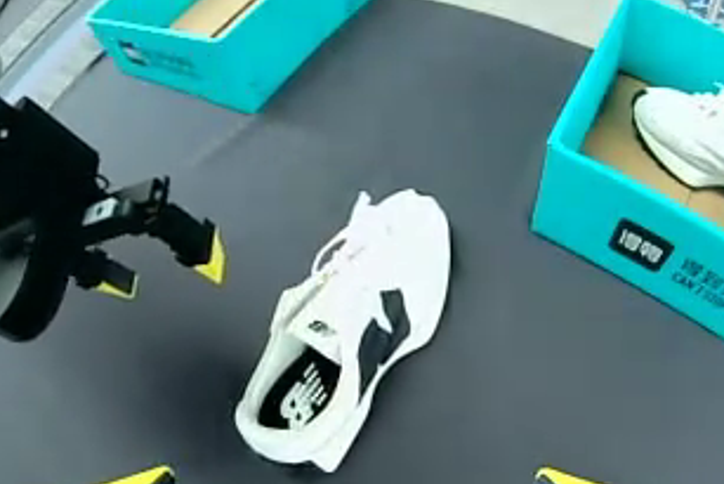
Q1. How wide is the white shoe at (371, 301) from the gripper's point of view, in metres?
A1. It's about 0.113 m across.

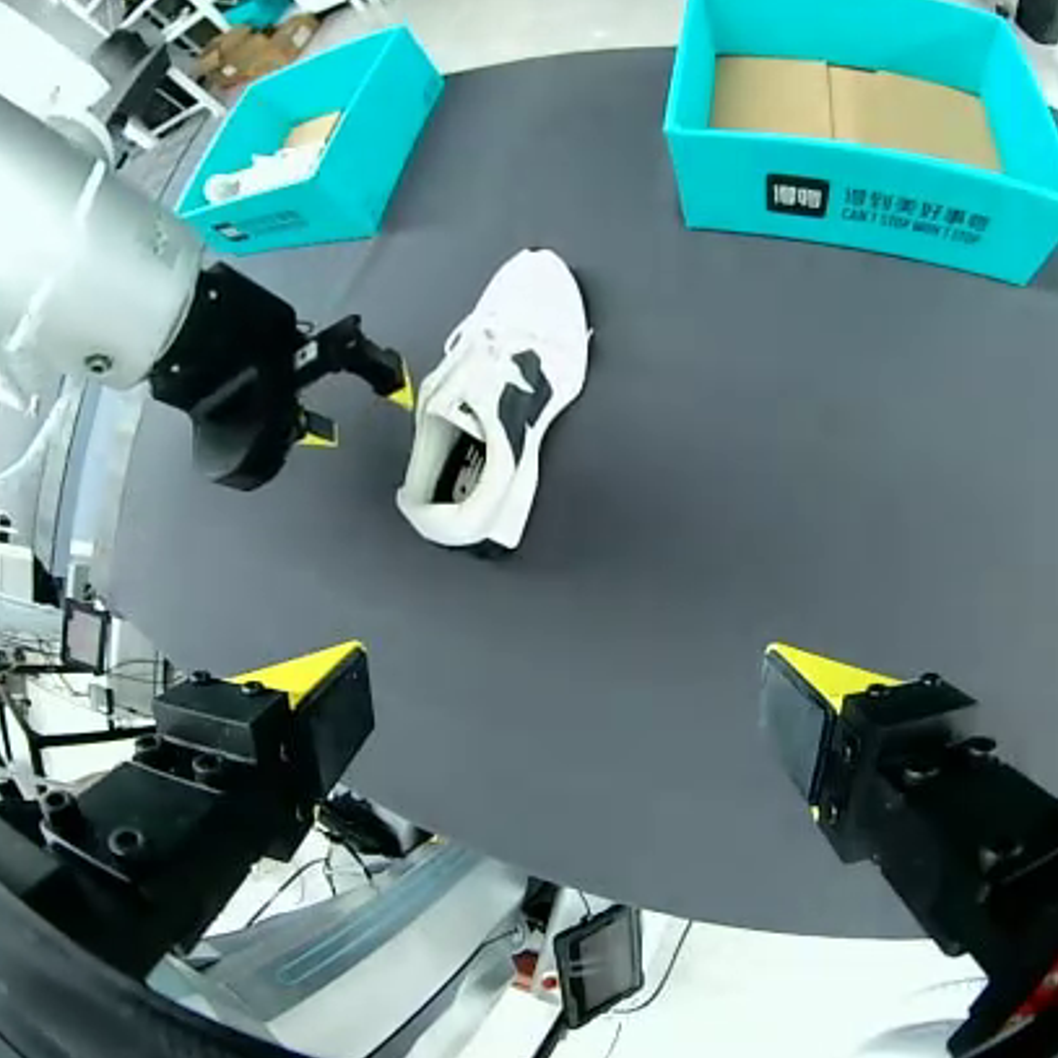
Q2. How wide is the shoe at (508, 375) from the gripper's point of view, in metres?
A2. It's about 0.114 m across.

